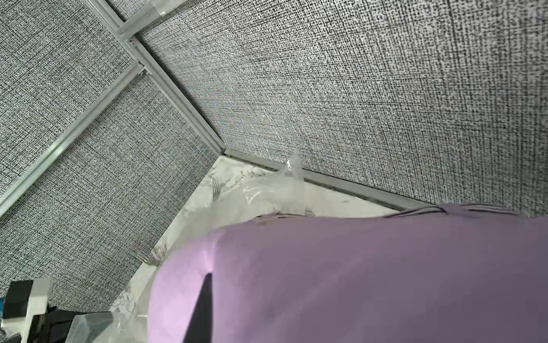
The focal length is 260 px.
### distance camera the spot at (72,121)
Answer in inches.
24.5 inches.

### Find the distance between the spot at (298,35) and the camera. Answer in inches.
14.5 inches.

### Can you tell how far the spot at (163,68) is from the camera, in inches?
29.0 inches.

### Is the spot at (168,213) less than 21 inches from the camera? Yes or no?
No.

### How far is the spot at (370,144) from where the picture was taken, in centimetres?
45.9 centimetres.

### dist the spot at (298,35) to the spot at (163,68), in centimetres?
54.0 centimetres.

